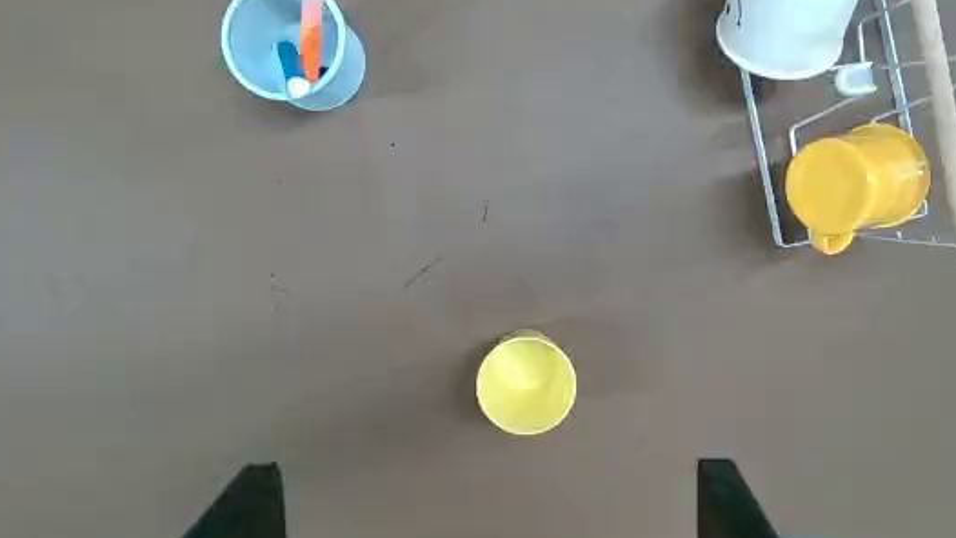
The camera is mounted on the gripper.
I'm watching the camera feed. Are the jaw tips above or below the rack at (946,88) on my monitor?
Below
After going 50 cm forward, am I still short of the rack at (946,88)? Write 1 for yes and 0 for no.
0
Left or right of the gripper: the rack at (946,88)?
Right
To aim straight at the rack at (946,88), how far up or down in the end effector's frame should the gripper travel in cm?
Up 10.3 cm
